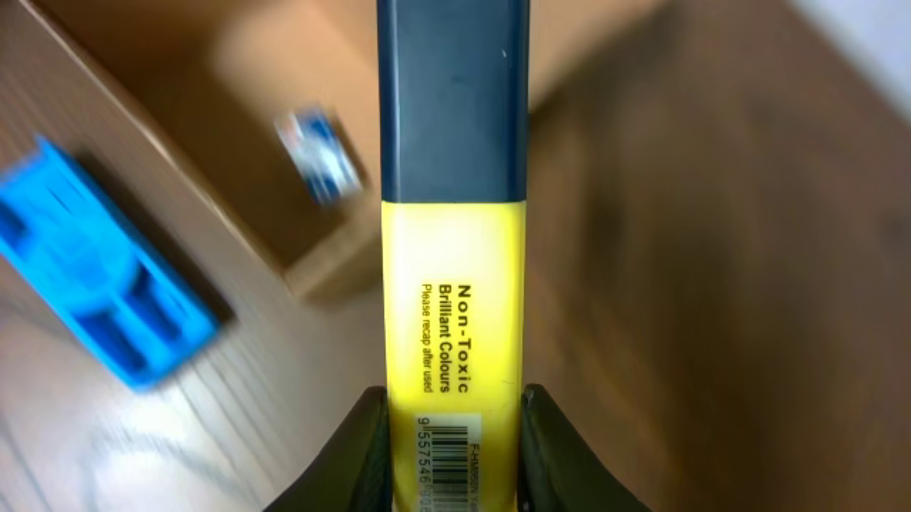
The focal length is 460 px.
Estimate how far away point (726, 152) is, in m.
0.337
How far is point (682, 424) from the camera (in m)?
0.297
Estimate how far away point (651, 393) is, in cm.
29.8
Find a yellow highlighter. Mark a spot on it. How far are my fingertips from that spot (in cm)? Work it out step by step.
Where the fingertips would meet: pixel (450, 423), depth ≈ 9.5 cm
Yellow highlighter: pixel (453, 41), depth ≈ 7.0 cm
Ahead = object depth - fingertip depth = 7.0 - 9.5 = -2.5 cm
Right of the fingertips ≈ 0.1 cm
Down from the fingertips ≈ -6.7 cm
Distance = √(ahead² + right² + down²) = √((-2.5)² + 0.1² + (-6.7)²) = 7.2 cm
